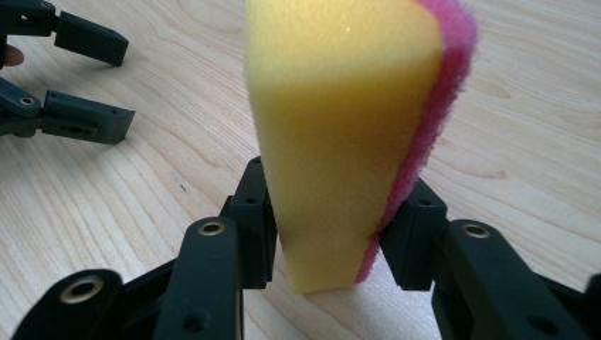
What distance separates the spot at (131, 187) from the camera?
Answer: Roughly 16.8 centimeters from the viewpoint.
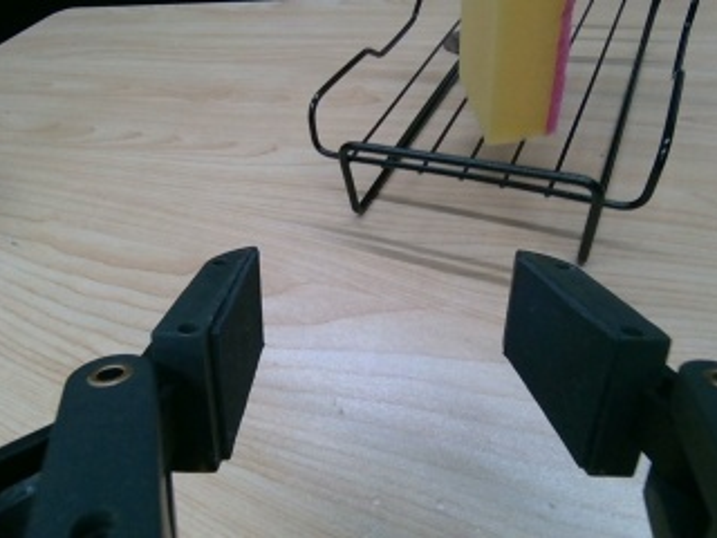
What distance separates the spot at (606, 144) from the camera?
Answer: Roughly 25.9 centimeters from the viewpoint.
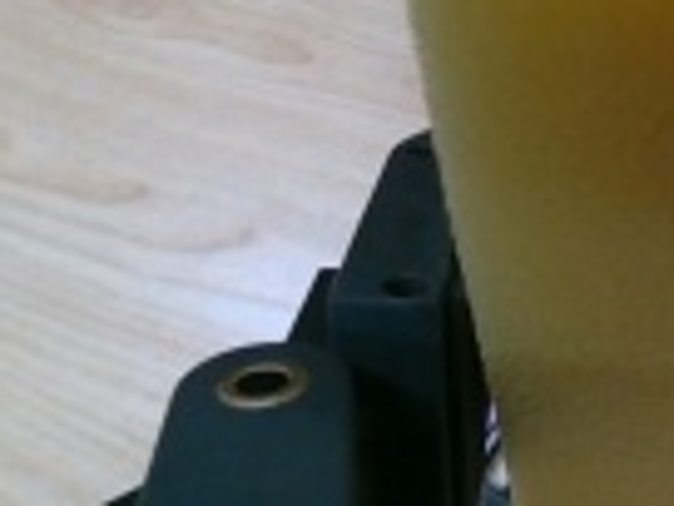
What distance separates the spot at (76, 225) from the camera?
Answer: Roughly 28.4 centimeters from the viewpoint.
